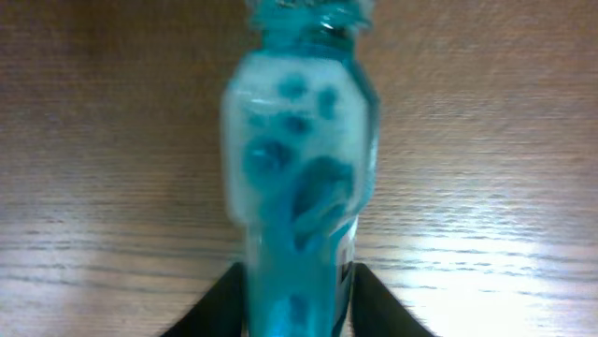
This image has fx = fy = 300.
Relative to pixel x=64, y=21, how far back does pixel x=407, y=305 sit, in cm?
Roughly 2.7cm.
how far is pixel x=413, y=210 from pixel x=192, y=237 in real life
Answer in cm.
Close to 10.2cm.
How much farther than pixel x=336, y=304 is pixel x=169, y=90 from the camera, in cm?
4.1cm farther.
